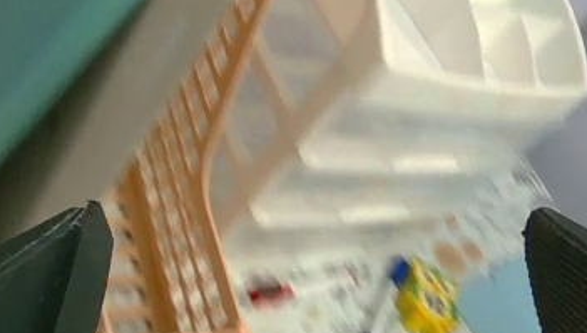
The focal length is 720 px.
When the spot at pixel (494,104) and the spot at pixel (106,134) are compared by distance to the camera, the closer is the spot at pixel (106,134).
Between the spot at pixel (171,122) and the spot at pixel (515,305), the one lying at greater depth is the spot at pixel (515,305).
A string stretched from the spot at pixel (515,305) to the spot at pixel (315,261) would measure 239 mm.
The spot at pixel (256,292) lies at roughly 553 mm from the camera.
